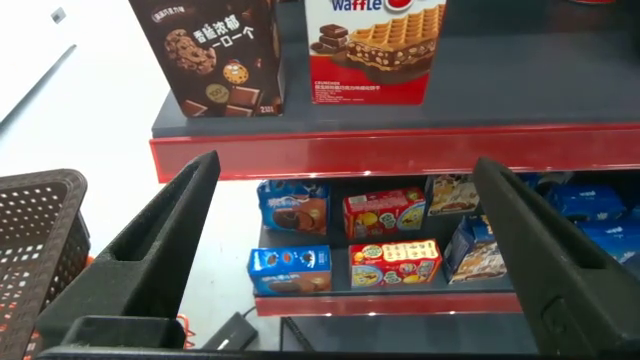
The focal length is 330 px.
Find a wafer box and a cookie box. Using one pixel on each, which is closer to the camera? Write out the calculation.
Wafer box: pixel (372, 35), depth ≈ 22.2 cm
Cookie box: pixel (387, 263), depth ≈ 52.4 cm
Comparison: 22.2 < 52.4
Closer to the camera: wafer box
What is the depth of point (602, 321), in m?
0.07
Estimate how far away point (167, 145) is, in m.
0.26
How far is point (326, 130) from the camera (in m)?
0.26
